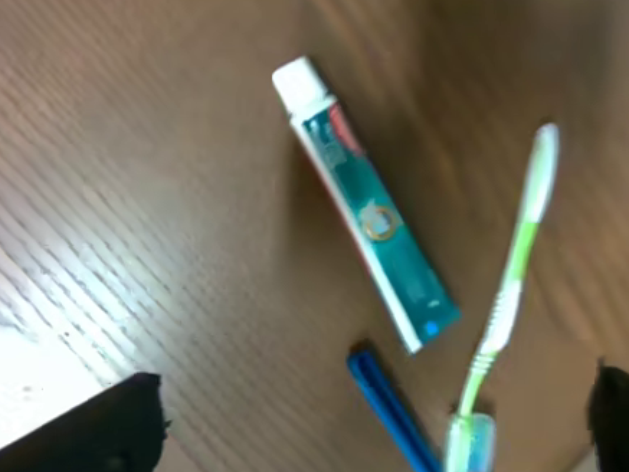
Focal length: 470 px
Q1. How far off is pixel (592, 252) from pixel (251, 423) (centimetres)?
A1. 20.3

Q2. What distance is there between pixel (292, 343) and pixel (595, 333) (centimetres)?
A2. 17.2

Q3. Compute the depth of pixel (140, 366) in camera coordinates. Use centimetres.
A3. 22.1

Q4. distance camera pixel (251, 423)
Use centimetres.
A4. 23.2

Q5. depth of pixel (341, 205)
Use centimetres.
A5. 20.9

